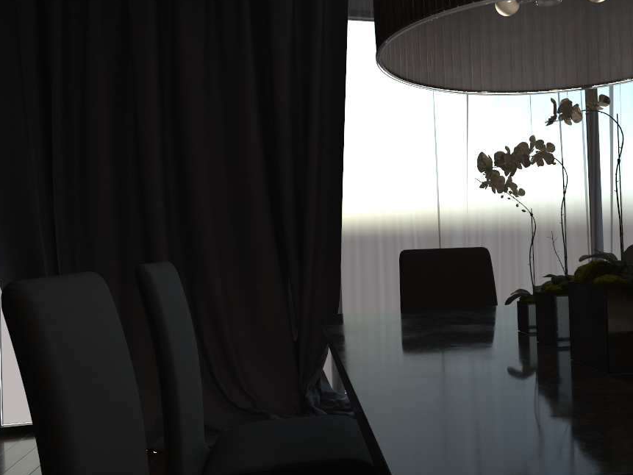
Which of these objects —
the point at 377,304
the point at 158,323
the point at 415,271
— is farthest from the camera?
the point at 377,304

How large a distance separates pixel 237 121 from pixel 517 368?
293 centimetres

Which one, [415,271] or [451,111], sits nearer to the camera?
[415,271]

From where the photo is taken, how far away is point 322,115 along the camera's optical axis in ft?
12.9

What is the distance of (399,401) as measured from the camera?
96cm

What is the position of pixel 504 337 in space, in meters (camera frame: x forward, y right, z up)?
(1.50, 0.45, -0.24)

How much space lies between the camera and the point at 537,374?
1.08 meters

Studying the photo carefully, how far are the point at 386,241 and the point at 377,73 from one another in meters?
1.09

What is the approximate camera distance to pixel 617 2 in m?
1.11

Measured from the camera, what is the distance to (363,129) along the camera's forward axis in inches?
162

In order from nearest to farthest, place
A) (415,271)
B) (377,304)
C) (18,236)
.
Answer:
(415,271)
(18,236)
(377,304)

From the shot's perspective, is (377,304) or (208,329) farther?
(377,304)

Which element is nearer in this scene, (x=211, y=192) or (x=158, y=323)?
(x=158, y=323)

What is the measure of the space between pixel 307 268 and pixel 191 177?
0.83 metres

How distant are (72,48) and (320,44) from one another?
1.36 m

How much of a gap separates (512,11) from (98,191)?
2.88m

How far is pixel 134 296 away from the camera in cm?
370

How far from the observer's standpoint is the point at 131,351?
3621 mm

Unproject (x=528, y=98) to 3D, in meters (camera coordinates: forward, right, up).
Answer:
(4.22, 1.43, 0.94)

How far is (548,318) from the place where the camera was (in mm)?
1344

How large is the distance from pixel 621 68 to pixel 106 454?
142 cm

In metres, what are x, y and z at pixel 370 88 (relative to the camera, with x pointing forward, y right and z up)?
(4.07, 0.34, 0.94)

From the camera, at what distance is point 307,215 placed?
3.85 m
